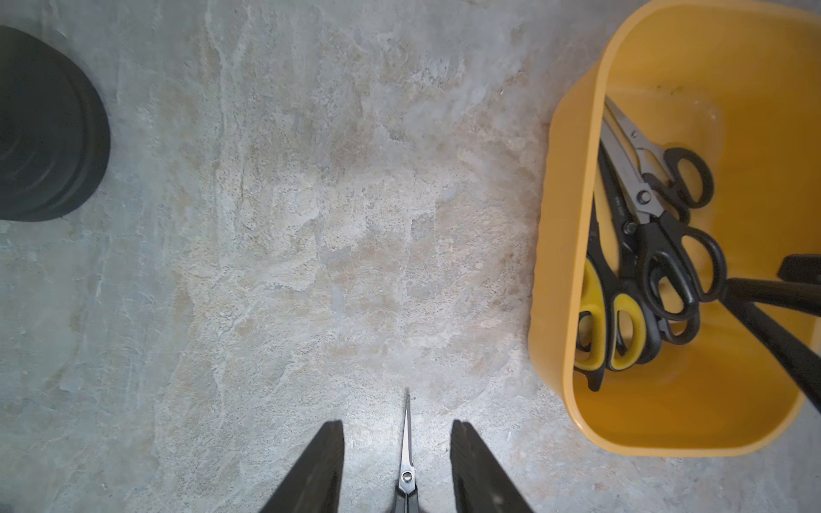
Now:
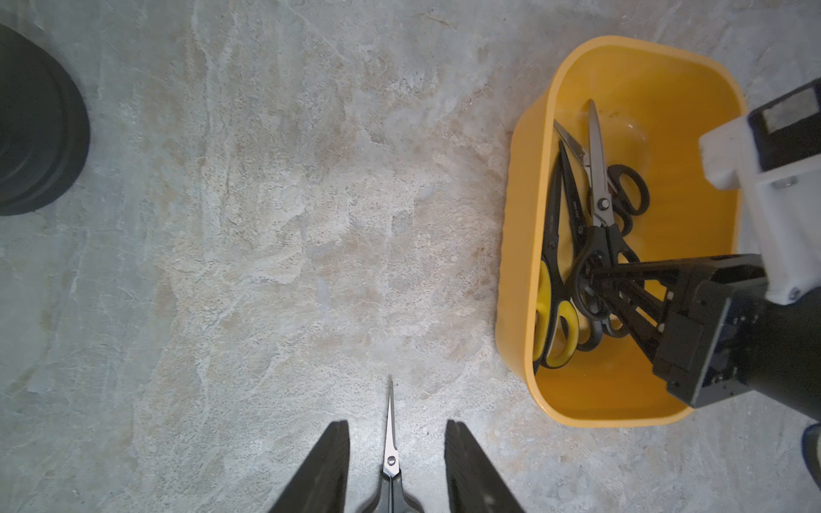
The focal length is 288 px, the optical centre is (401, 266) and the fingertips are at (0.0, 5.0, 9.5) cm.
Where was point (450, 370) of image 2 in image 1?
[472, 386]
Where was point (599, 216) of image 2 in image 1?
[645, 211]
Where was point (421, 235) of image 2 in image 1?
[443, 240]
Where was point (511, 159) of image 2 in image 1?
[547, 153]
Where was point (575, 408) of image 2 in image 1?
[616, 430]
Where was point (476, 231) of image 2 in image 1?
[504, 235]
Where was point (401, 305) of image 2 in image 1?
[420, 315]
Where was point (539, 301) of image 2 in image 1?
[587, 303]
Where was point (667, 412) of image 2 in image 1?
[728, 443]
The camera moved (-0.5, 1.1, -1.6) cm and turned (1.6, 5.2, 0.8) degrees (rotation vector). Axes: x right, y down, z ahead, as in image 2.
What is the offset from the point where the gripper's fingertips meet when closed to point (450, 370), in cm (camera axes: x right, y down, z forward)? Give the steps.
Match in image 1: (472, 386)
Lens distortion: small
With the camera's turn undone = (472, 386) rotated by (-1.6, -5.2, -0.8) degrees = (447, 392)
Disparity in y = 392 - 370 = 22 px
Pixels from centre = 392 - 266 = 126 px
Depth = (focal length × move down - pixels from centre × move ahead) / disparity = (288 × 1.1 - 126 × (-1.6)) / 22 = (316.8 - (-201.6)) / 22 = 518.4 / 22 = 23.6 cm
Right of the camera ≈ 4.0 cm
Down from the camera ≈ 8.0 cm
Offset = (right, down, depth) - fingertips = (4.0, 8.0, 23.6) - (0.0, 5.0, 9.5) = (4.0, 3.0, 14.1) cm
Would closing now pinch that exact spot? no
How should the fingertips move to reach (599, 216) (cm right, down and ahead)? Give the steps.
Match in image 1: (645, 211)
Lens distortion: small
With the camera's turn undone = (645, 211) rotated by (-1.6, -5.2, -0.8) degrees = (602, 220)
Disparity in y = 220 - 216 = 4 px, too small to triangulate
Estimated depth ≈ 24.4 cm
Right of the camera ≈ 16.9 cm
Down from the camera ≈ -4.0 cm
Offset = (right, down, depth) - fingertips = (16.9, -4.0, 24.4) - (0.0, 5.0, 9.5) = (16.9, -9.0, 14.9) cm
Would closing now pinch that exact spot? no
